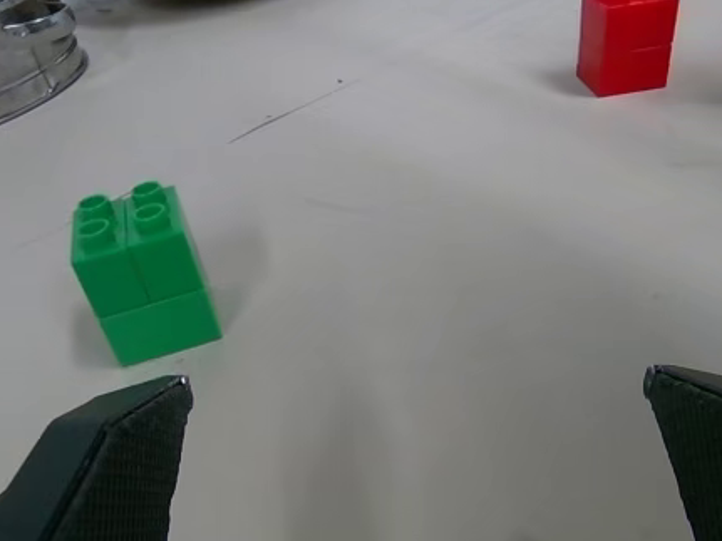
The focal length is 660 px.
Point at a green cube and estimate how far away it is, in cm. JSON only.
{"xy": [178, 324], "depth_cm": 18.5}
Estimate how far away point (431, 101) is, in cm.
30.6
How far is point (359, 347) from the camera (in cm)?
18.4
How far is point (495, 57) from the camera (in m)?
0.338
